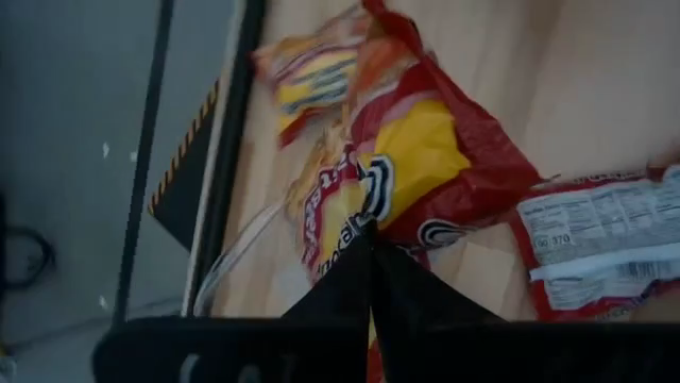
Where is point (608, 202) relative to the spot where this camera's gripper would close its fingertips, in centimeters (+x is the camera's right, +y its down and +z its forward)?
(18.7, -1.3, 14.3)

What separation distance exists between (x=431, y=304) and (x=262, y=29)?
1.245 ft

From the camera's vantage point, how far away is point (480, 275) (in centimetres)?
31.0

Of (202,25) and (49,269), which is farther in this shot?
(49,269)

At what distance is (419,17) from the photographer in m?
0.320

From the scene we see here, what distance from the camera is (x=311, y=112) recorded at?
30.6 cm

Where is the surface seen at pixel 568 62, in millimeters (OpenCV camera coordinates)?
(188, -110, 283)

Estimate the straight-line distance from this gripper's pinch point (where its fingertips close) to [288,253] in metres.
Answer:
0.271

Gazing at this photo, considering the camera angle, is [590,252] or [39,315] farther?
[39,315]

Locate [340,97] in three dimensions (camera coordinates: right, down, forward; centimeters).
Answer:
(-0.2, -8.4, 29.8)

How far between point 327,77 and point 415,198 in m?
0.231

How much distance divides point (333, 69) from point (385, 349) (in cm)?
26.4

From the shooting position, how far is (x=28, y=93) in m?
1.644

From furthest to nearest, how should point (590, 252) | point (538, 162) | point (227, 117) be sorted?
point (227, 117) > point (538, 162) > point (590, 252)

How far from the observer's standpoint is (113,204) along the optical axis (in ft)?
4.887

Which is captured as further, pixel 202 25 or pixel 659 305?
pixel 202 25

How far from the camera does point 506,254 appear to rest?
0.303m

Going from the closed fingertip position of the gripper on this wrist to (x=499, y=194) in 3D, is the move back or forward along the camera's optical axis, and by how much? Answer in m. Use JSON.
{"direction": "back", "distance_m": 0.019}

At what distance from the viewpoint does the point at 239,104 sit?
37.1 centimetres

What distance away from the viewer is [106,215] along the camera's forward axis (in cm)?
150.2

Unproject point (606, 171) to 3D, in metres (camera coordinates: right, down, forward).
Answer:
(0.214, -0.019, 0.277)

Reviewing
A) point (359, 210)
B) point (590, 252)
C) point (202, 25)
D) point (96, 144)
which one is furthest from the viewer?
point (96, 144)

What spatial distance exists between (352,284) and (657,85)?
32.7cm

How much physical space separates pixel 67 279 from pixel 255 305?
171.9 centimetres

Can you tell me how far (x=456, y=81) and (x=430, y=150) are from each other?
0.804 ft

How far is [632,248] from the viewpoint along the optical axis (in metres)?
0.242

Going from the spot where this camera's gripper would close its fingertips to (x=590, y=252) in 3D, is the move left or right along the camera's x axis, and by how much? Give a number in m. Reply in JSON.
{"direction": "right", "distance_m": 0.175}
